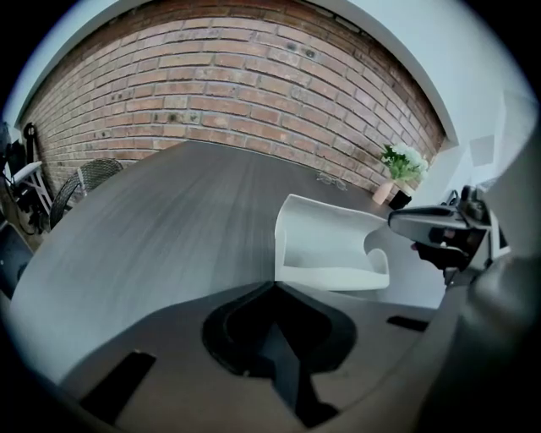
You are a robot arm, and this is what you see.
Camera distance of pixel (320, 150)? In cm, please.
about 49.4 cm
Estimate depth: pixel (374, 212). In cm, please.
about 38.3 cm
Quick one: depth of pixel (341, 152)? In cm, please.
about 50.1 cm
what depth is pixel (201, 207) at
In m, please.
about 0.168 m
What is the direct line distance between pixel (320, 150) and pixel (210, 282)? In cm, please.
about 58.9 cm
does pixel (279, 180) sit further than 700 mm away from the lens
no
